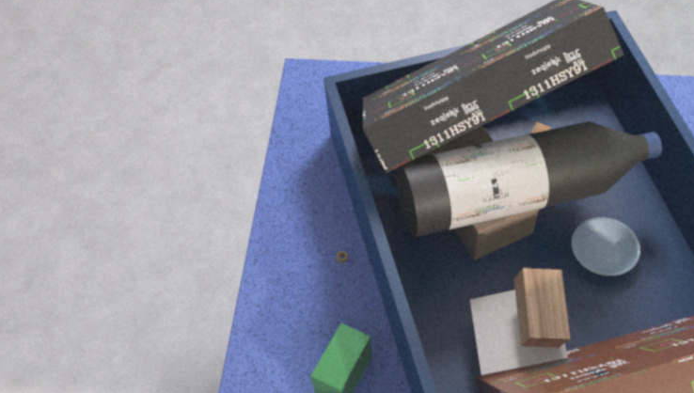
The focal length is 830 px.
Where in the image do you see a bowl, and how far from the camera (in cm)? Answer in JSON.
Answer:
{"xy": [606, 246], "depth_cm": 103.2}

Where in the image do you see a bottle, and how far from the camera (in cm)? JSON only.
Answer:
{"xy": [516, 175], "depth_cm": 92.2}

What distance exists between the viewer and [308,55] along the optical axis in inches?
84.38

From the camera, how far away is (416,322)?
996mm

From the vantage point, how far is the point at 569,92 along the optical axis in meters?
1.18

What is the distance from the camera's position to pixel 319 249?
1063 millimetres

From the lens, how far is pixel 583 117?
1.15 meters

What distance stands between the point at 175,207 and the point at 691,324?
127.4 cm

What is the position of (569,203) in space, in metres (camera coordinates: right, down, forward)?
(0.289, 0.009, 1.074)

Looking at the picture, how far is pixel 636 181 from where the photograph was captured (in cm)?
108.6

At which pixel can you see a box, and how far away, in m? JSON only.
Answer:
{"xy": [488, 79], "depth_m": 0.896}

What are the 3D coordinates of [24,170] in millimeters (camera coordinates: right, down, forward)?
(-763, -61, 1993)

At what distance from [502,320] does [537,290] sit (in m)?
0.07

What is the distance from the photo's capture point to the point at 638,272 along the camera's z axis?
3.326 feet

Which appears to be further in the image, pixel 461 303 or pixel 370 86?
pixel 370 86

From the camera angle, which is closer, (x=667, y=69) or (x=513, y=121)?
(x=513, y=121)

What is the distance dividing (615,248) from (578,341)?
0.448 feet

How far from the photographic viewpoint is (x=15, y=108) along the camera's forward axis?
2103 mm

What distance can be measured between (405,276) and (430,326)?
73 millimetres

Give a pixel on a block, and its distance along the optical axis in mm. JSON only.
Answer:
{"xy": [341, 365], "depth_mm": 913}

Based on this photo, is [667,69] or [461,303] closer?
[461,303]
